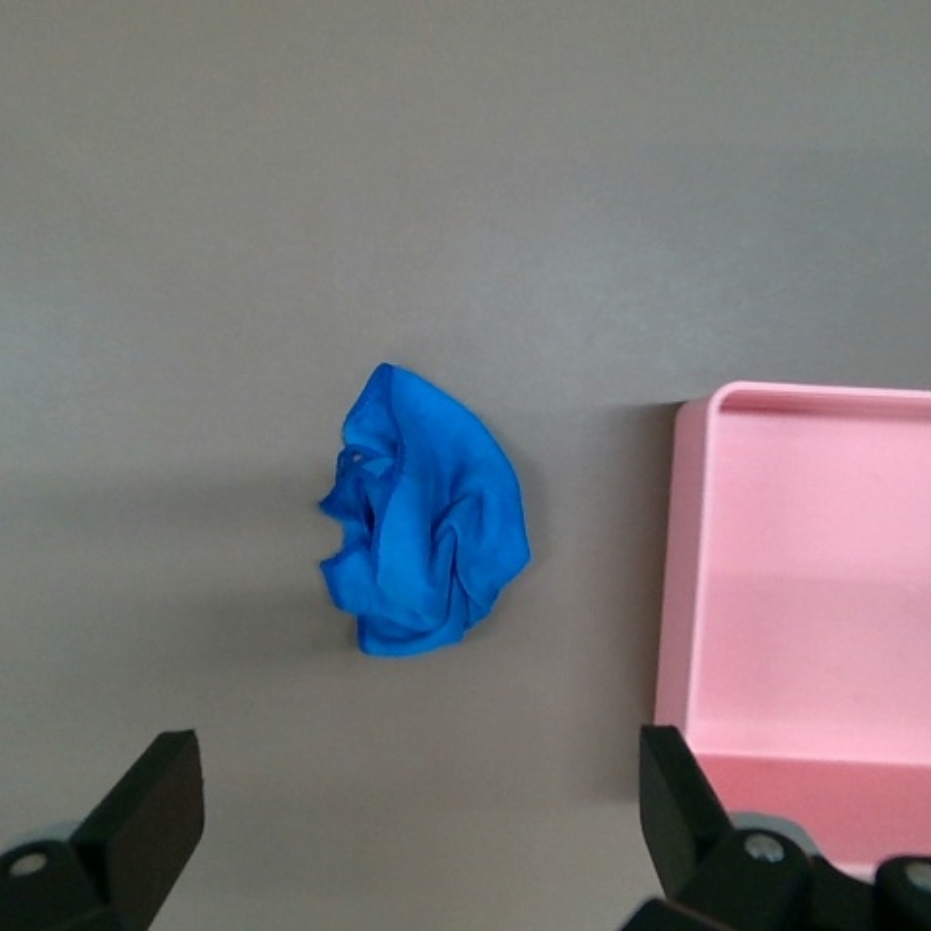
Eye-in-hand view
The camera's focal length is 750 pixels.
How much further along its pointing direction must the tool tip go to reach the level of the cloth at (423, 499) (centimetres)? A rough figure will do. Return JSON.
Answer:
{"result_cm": 27}
